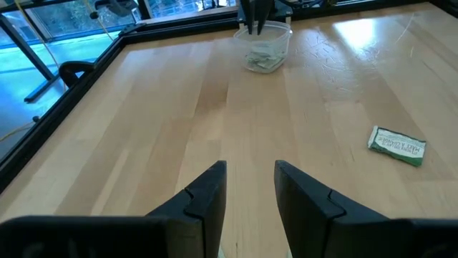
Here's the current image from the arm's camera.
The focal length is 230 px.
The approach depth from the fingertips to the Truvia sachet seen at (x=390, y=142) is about 14.4 centimetres.
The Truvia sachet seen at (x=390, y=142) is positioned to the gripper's right.
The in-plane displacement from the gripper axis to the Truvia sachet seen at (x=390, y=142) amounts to 17.0 centimetres to the right and 4.6 centimetres down.
